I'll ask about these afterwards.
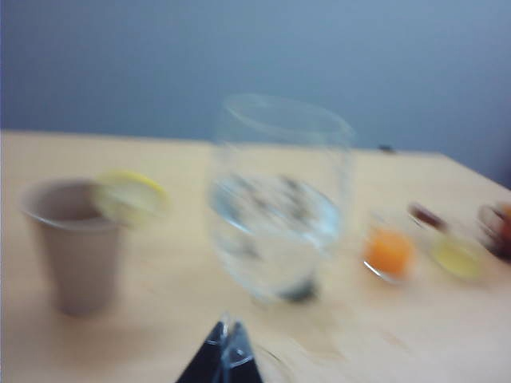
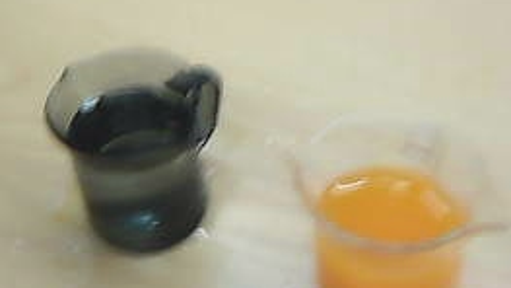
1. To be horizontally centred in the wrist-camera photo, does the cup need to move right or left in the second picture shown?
right
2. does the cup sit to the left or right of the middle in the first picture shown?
left
